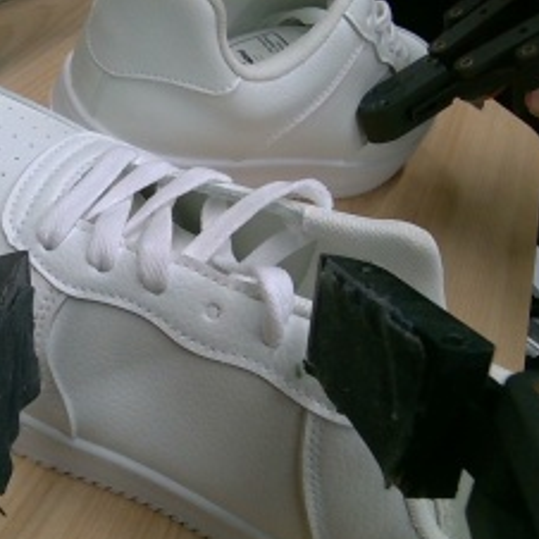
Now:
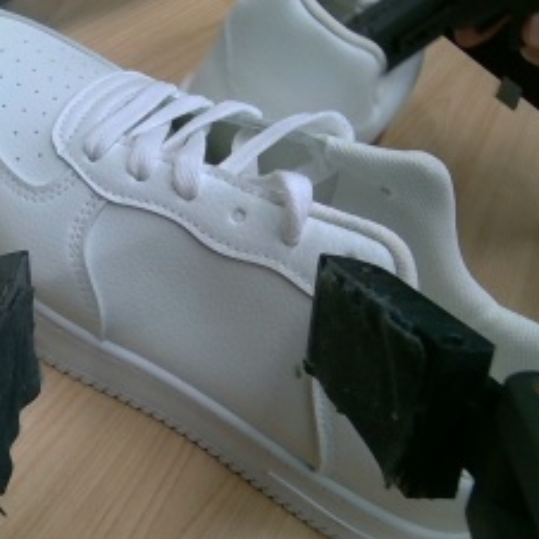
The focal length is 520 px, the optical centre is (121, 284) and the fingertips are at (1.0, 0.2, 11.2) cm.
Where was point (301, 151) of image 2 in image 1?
[276, 223]
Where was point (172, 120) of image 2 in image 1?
[134, 193]
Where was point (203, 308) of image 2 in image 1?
[181, 407]
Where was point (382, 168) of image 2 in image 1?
[364, 239]
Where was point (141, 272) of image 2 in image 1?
[109, 370]
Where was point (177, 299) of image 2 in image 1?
[151, 397]
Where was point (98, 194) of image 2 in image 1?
[57, 288]
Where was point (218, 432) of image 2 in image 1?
[206, 522]
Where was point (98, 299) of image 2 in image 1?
[65, 399]
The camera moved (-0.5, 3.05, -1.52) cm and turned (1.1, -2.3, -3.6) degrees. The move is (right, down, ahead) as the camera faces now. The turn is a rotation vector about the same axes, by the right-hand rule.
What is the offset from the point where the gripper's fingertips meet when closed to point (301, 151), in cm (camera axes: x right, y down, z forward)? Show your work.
Same point in image 1: (276, 223)
Lens distortion: small
Corrected for the turn = (276, 223) rotated by (-1.1, 2.3, 3.6) degrees = (302, 243)
Shift in y = 243 - 151 = 92 px
Pixels from centre = 243 - 284 = -41 px
Depth = (focal length × move down - pixels from centre × move ahead) / shift = (520 × 3.05 - (-41) × (-1.52)) / 92 = (1586 - 62.32) / 92 = 1523.68 / 92 = 16.6 cm
Right of the camera = (x - centre x) × depth / focal length = (301 - 121) × 16.6 / 520 = 5.7 cm
Down from the camera = (y - centre y) × depth / focal length = (151 - 284) × 16.6 / 520 = -4.2 cm
From the fingertips = (right, down, depth) - fingertips = (5.7, -4.2, 16.6) - (1.0, 0.2, 11.2) = (4.7, -4.4, 5.4) cm
Would closing now pinch that exact spot? no
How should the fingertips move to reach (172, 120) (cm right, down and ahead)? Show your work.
Same point in image 1: (134, 193)
Lens distortion: small
Corrected for the turn = (134, 193) rotated by (-1.1, 2.3, 3.6) degrees = (160, 205)
Shift in y = 205 - 120 = 85 px
Pixels from centre = 205 - 284 = -79 px
Depth = (focal length × move down - pixels from centre × move ahead) / shift = (520 × 3.05 - (-79) × (-1.52)) / 85 = (1586 - 120.08) / 85 = 1465.92 / 85 = 17.2 cm
Right of the camera = (x - centre x) × depth / focal length = (172 - 121) × 17.2 / 520 = 1.7 cm
Down from the camera = (y - centre y) × depth / focal length = (120 - 284) × 17.2 / 520 = -5.4 cm
From the fingertips = (right, down, depth) - fingertips = (1.7, -5.4, 17.2) - (1.0, 0.2, 11.2) = (0.7, -5.6, 6.0) cm
Would closing now pinch that exact spot? no
